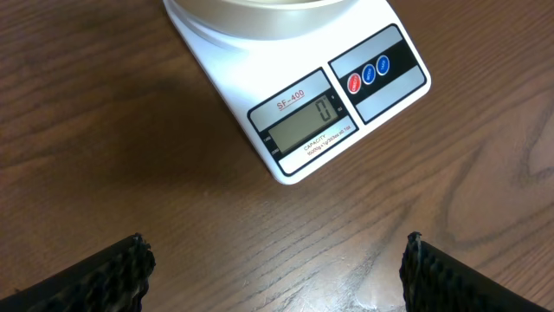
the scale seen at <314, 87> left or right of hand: right
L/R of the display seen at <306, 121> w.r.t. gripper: right
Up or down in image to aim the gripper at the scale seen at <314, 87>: up
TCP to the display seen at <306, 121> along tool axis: 125 millimeters
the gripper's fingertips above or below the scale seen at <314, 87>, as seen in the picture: below
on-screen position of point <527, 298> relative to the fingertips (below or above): below
